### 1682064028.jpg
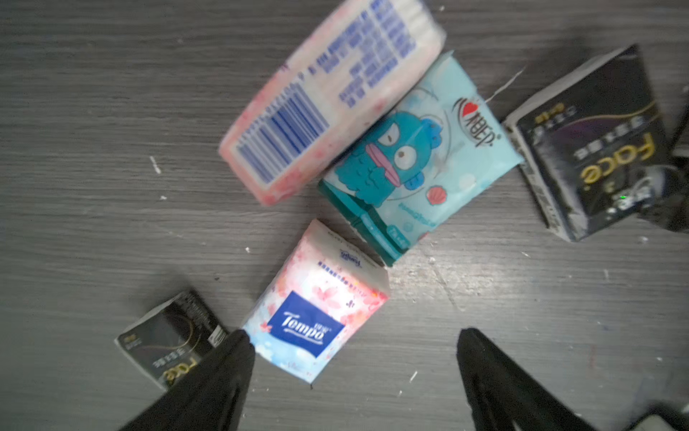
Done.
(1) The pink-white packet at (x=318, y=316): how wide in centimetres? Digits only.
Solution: 5.1
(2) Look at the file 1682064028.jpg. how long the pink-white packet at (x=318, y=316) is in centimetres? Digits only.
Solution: 7.7
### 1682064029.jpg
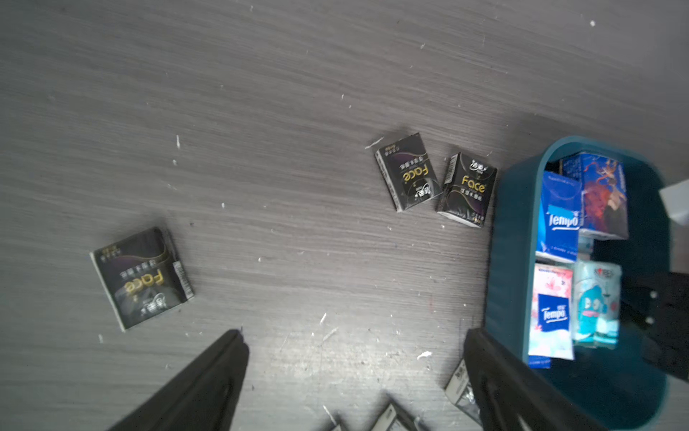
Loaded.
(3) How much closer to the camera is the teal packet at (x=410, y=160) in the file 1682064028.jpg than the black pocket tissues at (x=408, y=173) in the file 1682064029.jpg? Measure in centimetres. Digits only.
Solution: 13.9
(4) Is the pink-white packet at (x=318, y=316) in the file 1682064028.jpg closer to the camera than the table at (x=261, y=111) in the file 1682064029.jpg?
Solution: yes
